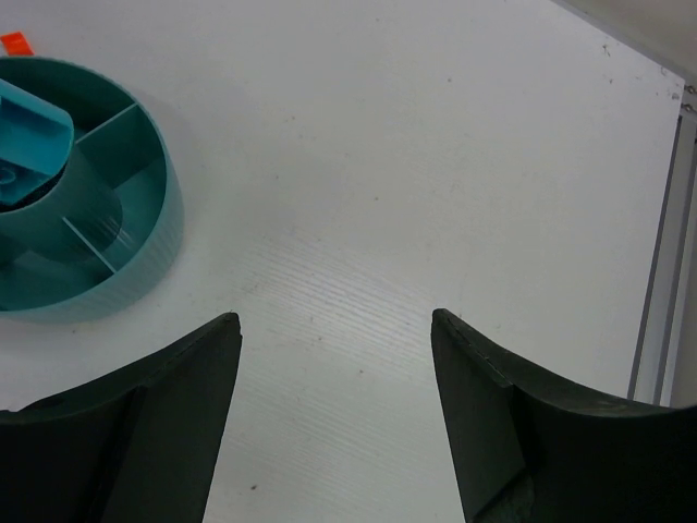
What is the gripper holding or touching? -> The gripper isn't holding anything.
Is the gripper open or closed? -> It is open.
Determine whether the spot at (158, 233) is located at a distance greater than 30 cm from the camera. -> no
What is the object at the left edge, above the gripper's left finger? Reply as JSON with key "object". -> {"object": "round teal plastic container with dividers"}
